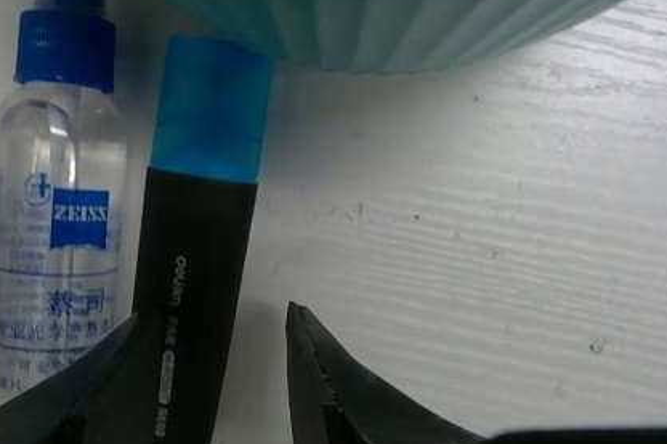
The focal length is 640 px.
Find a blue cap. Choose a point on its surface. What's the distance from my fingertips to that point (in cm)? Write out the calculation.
Where the fingertips would meet: at (222, 322), depth ≈ 14.9 cm
Blue cap: at (210, 116), depth ≈ 14.6 cm
Forward = object depth - fingertip depth = 14.6 - 14.9 = -0.3 cm
Right of the fingertips ≈ -0.3 cm
Down from the fingertips ≈ -4.8 cm
Total distance = sqrt(forward^2 + right^2 + down^2) = sqrt((-0.3)^2 + (-0.3)^2 + (-4.8)^2) = 4.8 cm
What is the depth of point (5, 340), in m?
0.143
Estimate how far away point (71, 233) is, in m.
0.143
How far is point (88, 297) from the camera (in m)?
0.148
